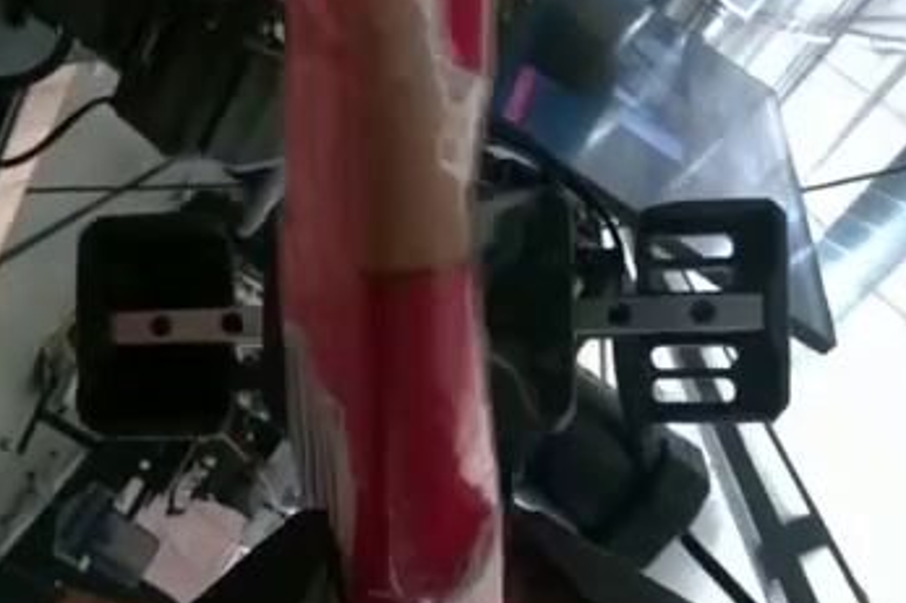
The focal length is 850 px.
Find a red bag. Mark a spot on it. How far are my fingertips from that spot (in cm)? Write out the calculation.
Where the fingertips would meet: pixel (422, 555), depth ≈ 10.9 cm
Red bag: pixel (390, 400), depth ≈ 9.3 cm
Forward = object depth − fingertip depth = 9.3 − 10.9 = -1.6 cm
Right of the fingertips ≈ -0.5 cm
Down from the fingertips ≈ -2.0 cm
Total distance = √(forward² + right² + down²) = √((-1.6)² + (-0.5)² + (-2.0)²) = 2.6 cm
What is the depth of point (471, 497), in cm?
9.6
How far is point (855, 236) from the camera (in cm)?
399.3
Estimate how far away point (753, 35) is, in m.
4.88
